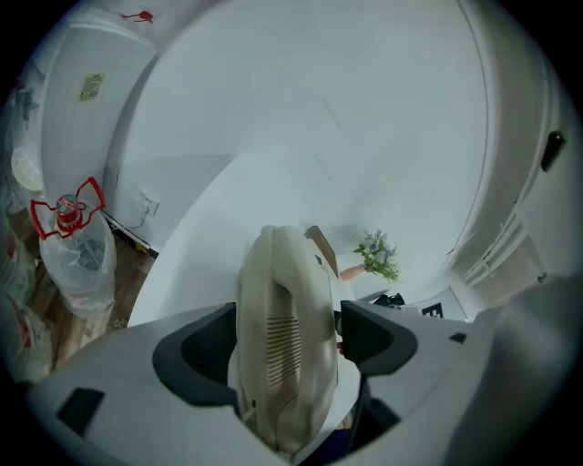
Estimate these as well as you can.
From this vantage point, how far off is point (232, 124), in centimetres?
31.4
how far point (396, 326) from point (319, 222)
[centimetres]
57.2
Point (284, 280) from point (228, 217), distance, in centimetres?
15.3
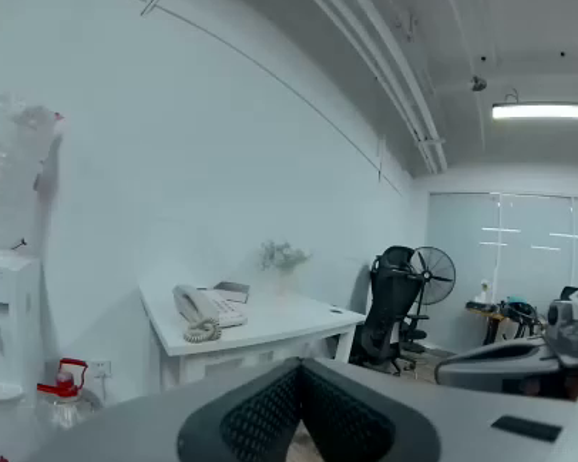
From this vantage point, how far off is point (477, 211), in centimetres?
258.6
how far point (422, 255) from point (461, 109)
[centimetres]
230.3
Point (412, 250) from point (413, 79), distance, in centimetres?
163.7
